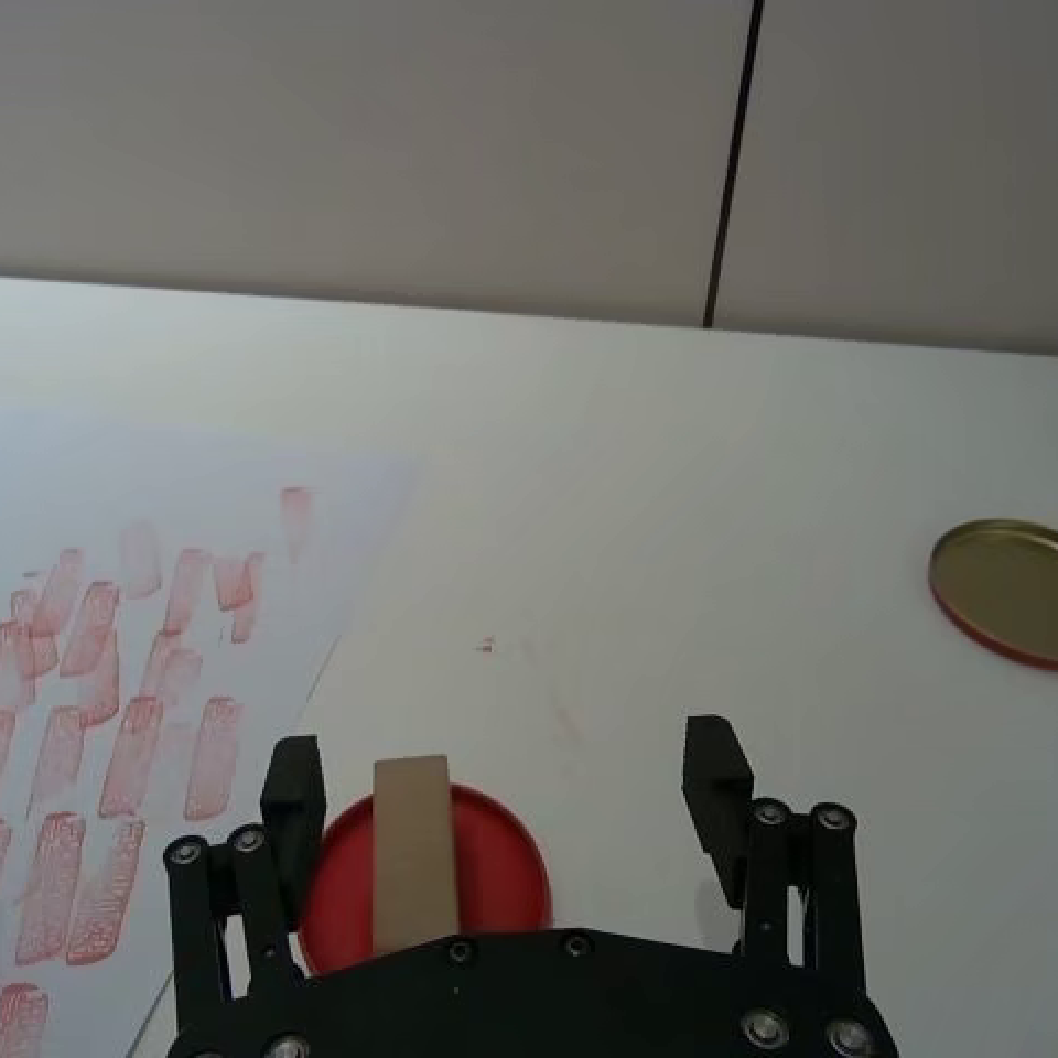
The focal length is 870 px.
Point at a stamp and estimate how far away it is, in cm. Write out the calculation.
Position in the image: (413, 851)
Edge pixels: (373, 857), (453, 851)
Size in the image = sqrt((453 - 373)**2 + (857 - 851)**2) = 80 px
Real size ~ 1.9 cm
Distance = focal length * real size / size in the image = 870 * 1.9 / 80 = 20.7 cm
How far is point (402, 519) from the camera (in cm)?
33.9
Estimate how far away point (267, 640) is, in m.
0.30
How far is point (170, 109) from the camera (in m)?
0.40
